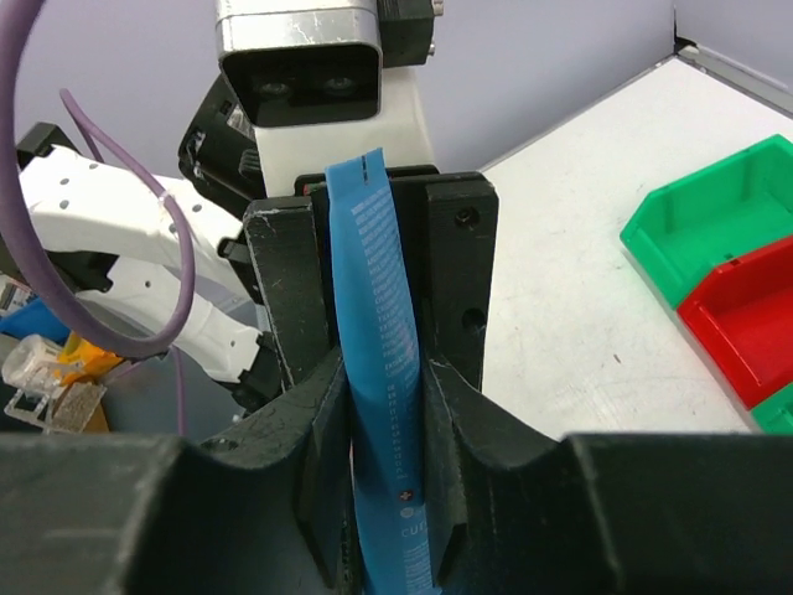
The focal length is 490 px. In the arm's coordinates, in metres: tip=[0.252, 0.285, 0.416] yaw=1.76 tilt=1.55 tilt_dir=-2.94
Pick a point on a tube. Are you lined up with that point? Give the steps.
Tube: pixel (378, 311)
Spot straight below the gripper: (577, 574)
Gap right in the picture ≈ 0.016 m, after correcting for the viewing angle (in raw pixels, the point is left of the landing spot)
Gap up in the picture ≈ -0.012 m, after correcting for the viewing angle (in raw pixels, the point is above the landing spot)
Picture right, in the arm's axes = (cos(yaw), sin(yaw)) = (cos(1.76), sin(1.76)) = (-0.188, 0.982)
Picture up, in the arm's axes = (-sin(yaw), cos(yaw)) = (-0.982, -0.188)
Move = gap right × picture right + gap up × picture up = 0.016 × (-0.188, 0.982) + (-0.012) × (-0.982, -0.188) = (0.009, 0.018) m
Target = tip + move = (0.252, 0.285) + (0.009, 0.018) = (0.261, 0.303) m
Distance to move = √(0.009² + 0.018²) = 0.02012 m
Lined up (within 0.02 m)? 0.02012 ≥ 0.02, so no
